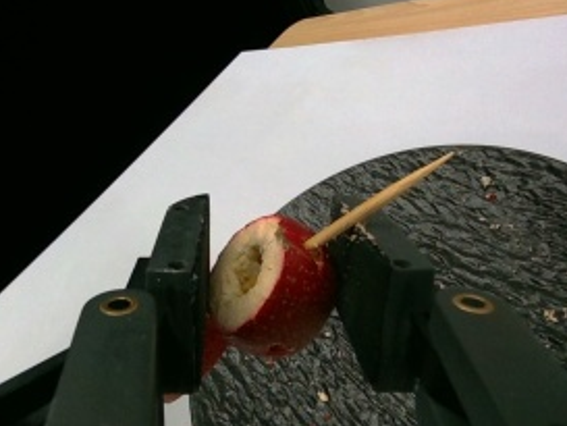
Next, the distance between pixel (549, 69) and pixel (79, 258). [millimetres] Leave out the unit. 423
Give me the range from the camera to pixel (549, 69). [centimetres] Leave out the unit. 29.1
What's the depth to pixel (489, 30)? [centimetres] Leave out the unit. 35.0
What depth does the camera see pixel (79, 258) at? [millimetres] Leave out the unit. 445
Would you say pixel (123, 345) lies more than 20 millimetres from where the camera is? yes
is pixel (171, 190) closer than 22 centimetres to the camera no
